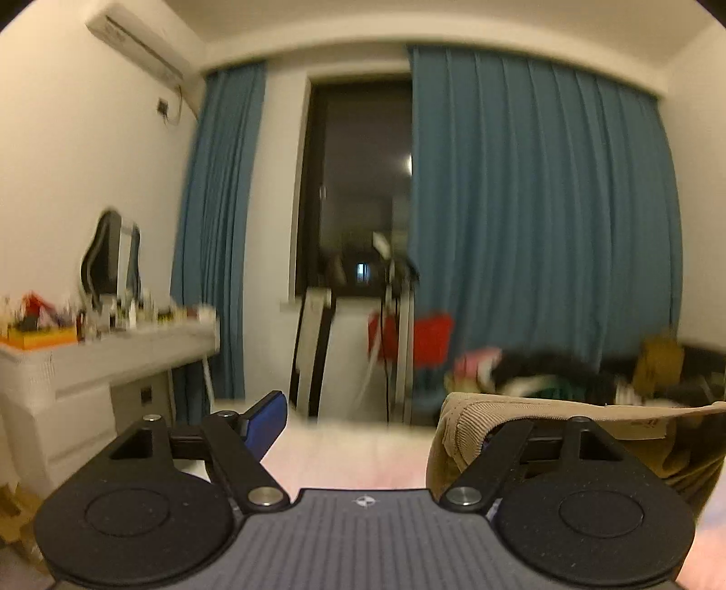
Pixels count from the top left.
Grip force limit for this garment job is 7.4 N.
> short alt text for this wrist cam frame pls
Gripper holding tan fabric in a bright, high-ceilinged room
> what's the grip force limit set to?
7.4 N
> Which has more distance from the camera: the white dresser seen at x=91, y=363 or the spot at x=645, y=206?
The spot at x=645, y=206.
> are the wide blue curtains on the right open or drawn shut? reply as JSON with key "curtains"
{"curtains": "drawn shut"}
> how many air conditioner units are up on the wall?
one
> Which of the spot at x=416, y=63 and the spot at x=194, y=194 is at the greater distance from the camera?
The spot at x=194, y=194.
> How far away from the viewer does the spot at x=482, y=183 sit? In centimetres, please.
Roughly 150 cm.
